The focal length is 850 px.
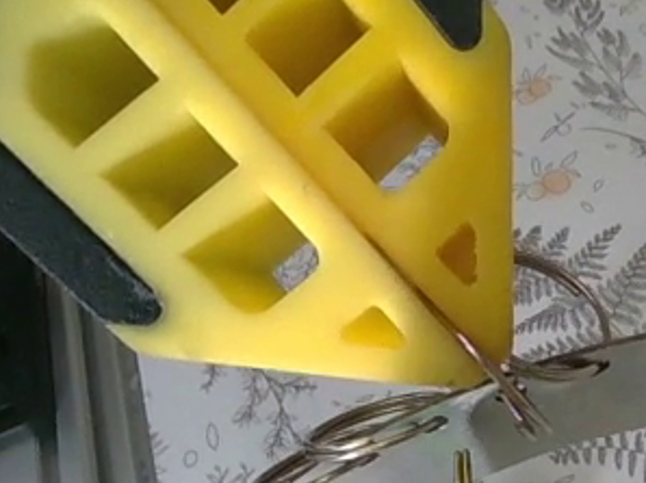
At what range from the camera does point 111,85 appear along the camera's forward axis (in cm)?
9.0

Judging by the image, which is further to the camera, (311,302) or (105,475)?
(105,475)

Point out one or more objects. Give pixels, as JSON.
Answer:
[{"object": "keyring", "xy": [510, 386]}]

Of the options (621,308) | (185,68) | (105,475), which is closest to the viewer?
(185,68)

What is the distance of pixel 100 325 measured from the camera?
0.395m

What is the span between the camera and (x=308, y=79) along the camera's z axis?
0.090 m

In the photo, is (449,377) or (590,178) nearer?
(449,377)

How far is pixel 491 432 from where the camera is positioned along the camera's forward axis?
0.115m

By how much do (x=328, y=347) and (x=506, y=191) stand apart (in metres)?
0.025

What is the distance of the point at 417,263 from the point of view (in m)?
0.088

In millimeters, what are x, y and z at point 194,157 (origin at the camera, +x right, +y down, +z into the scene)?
(-13, -9, 89)

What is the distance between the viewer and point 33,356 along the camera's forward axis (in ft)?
1.252

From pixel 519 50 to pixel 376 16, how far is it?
0.348 meters

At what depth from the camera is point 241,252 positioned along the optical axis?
0.302ft

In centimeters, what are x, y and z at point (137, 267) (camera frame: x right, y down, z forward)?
(-1.8, 0.3, 8.7)

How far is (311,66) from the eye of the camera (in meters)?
0.090

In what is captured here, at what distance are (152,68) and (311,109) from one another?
1.5cm
